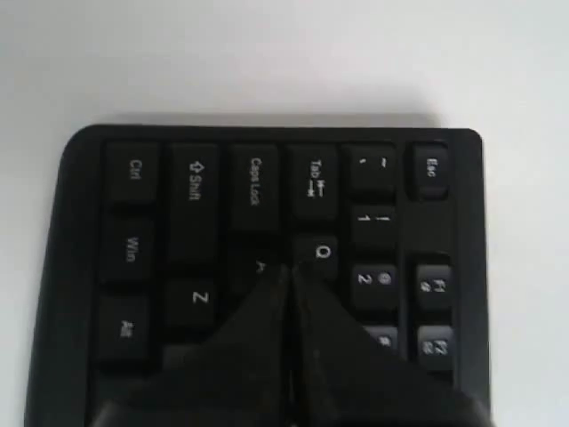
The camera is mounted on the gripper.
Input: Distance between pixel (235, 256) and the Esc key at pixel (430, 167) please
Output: Approx. 7.0 centimeters.
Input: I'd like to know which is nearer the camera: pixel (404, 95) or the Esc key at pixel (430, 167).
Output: The Esc key at pixel (430, 167).
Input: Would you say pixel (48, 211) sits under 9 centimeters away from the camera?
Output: Nope.
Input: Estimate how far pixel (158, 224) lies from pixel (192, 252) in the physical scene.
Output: Approx. 1.4 centimeters.
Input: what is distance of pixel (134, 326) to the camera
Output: Approx. 13.2 centimeters.
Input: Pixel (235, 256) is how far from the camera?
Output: Approx. 13.6 centimeters.
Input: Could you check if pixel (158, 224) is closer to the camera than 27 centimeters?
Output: Yep.
